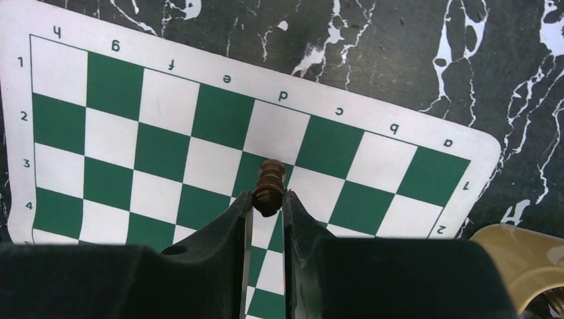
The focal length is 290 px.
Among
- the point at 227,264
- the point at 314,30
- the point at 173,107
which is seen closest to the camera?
the point at 227,264

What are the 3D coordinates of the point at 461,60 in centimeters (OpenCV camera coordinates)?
(10.7, -6.1, 17.1)

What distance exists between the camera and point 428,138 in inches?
7.38

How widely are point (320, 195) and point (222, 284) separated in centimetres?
14.3

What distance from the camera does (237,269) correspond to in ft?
0.305

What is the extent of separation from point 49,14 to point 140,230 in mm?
156

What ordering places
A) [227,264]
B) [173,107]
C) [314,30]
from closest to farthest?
[227,264], [314,30], [173,107]

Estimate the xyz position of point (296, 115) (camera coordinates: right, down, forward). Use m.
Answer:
(0.009, -0.030, 0.188)

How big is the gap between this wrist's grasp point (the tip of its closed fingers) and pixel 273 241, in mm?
84

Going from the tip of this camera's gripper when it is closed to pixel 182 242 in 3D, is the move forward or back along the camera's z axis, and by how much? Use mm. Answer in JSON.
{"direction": "back", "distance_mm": 69}

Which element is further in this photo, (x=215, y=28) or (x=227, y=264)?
(x=215, y=28)

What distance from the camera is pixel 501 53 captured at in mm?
168

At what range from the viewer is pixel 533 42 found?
0.165 m

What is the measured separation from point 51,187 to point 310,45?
21.8 cm

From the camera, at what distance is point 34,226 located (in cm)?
23.1

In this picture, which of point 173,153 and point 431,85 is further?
point 173,153

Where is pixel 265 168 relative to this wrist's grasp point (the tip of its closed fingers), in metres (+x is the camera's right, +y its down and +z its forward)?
(-0.002, -0.014, 0.026)

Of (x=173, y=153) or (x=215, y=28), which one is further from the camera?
(x=173, y=153)

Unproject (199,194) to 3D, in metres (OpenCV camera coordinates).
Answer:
(-0.061, 0.023, 0.212)

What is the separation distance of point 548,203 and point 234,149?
0.726 feet

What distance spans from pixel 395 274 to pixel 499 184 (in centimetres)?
21.4

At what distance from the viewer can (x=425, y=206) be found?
0.204 metres

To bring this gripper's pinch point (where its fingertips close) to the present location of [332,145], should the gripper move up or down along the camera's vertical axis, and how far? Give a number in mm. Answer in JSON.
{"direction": "up", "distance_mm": 29}

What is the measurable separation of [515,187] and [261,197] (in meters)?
0.178

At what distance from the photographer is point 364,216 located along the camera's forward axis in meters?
0.209

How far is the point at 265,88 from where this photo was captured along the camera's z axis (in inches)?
7.20

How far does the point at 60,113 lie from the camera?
19.7 cm
